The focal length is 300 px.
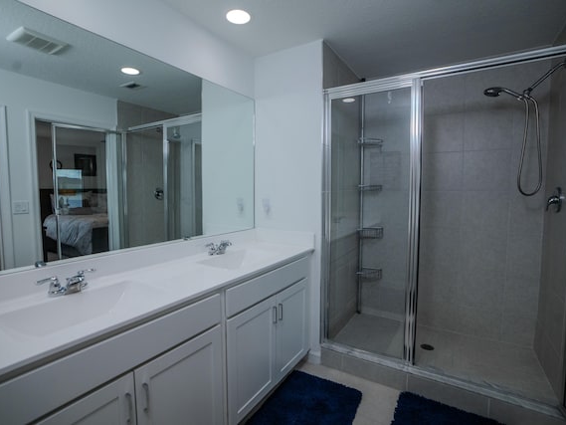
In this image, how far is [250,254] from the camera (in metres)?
2.20

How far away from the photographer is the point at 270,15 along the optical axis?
187cm

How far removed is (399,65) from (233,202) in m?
1.91

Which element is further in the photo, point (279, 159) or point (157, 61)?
point (279, 159)

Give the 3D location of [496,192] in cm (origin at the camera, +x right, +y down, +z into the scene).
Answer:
(175, -16, 254)

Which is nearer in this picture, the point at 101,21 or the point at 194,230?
the point at 101,21

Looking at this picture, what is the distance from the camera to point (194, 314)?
1.30 meters

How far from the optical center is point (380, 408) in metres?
1.87

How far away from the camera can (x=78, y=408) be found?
91 centimetres

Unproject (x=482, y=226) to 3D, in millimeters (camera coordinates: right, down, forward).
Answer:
(1686, 118, 2610)

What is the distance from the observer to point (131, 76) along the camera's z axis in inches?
66.0

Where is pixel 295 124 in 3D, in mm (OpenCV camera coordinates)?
(96, -668, 2322)

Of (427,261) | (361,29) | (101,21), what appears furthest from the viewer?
(427,261)

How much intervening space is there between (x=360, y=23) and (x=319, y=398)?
2.42m

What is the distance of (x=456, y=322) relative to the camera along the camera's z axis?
108 inches

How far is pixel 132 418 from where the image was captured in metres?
1.07

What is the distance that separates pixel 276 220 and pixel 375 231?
2.88 feet

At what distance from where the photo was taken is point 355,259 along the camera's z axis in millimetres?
2709

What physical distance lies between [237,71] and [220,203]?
101 cm

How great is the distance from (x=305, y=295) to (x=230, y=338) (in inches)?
34.3

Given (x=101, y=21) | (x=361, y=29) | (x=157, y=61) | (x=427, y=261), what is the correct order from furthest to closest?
(x=427, y=261), (x=361, y=29), (x=157, y=61), (x=101, y=21)

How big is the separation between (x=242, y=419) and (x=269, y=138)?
1.89m

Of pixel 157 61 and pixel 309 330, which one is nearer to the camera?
pixel 157 61
